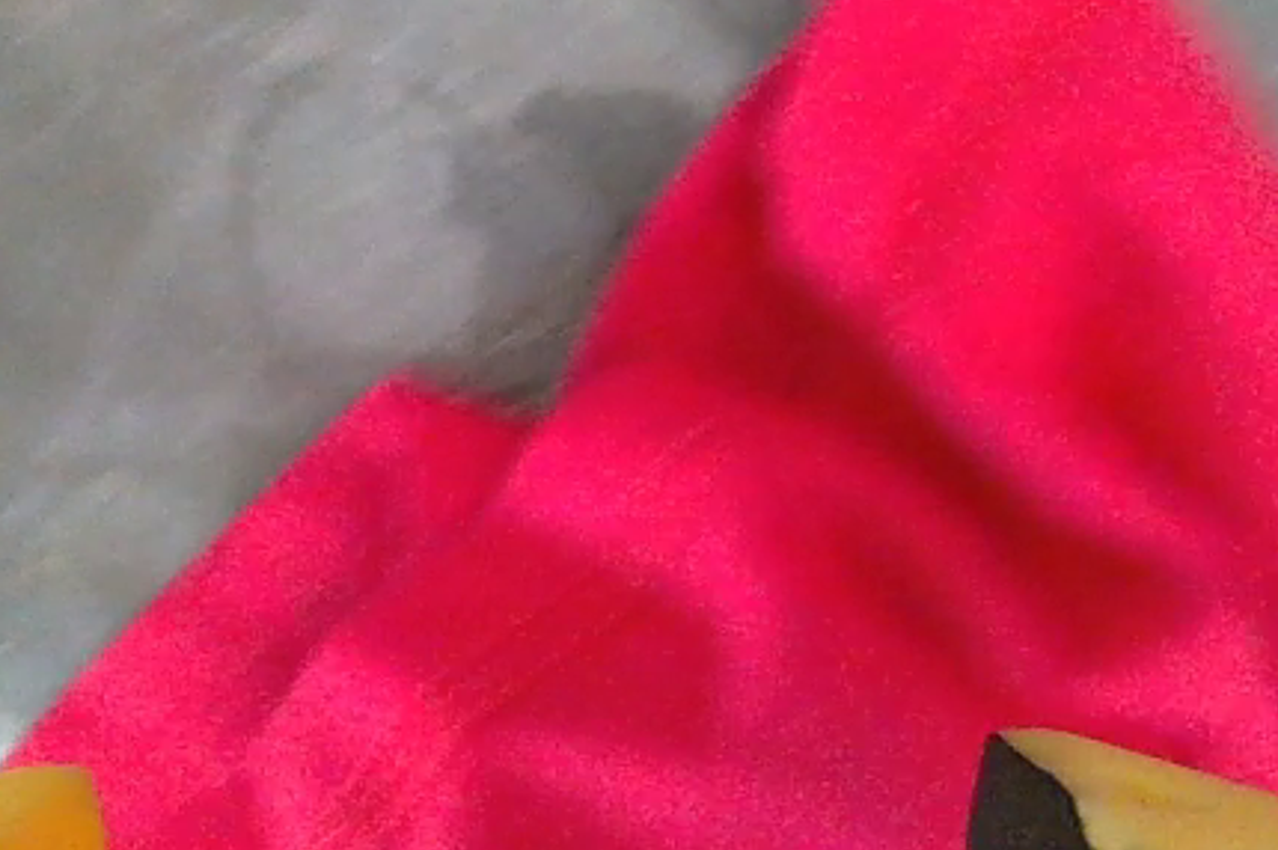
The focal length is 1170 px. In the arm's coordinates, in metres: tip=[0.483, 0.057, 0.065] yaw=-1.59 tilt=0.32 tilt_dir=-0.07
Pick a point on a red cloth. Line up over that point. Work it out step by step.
Red cloth: at (548, 747)
Where the gripper would land: (529, 622)
Error right in the picture ≈ 0.001 m
Error up in the picture ≈ -0.014 m
Picture right, in the arm's axes = (cos(yaw), sin(yaw)) = (cos(-1.59), sin(-1.59)) = (-0.019, -1.000)
Picture up, in the arm's axes = (-sin(yaw), cos(yaw)) = (1.000, -0.019)
Move = error right × picture right + error up × picture up = 0.001 × (-0.019, -1.000) + (-0.014) × (1.000, -0.019) = (-0.014, -0.001) m
Target = tip + move = (0.483, 0.057) + (-0.014, -0.001) = (0.469, 0.056) m
Distance to move = √((-0.014)² + (-0.001)²) = 0.014 m
Lined up before the move (within 0.02 m)? 0.014 < 0.02, so yes
